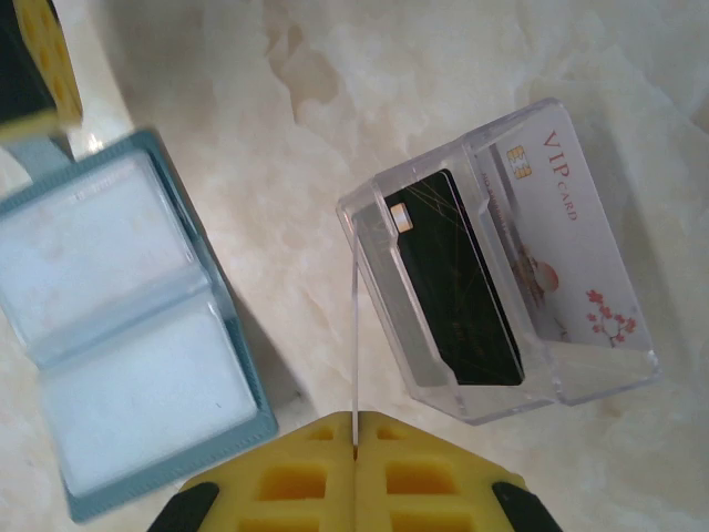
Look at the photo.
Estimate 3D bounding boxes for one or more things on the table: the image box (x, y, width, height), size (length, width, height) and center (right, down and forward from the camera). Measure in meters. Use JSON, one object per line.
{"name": "clear plastic card holder", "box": [338, 100, 321, 324], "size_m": [0.104, 0.082, 0.066], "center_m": [0.047, 0.005, 0.176]}

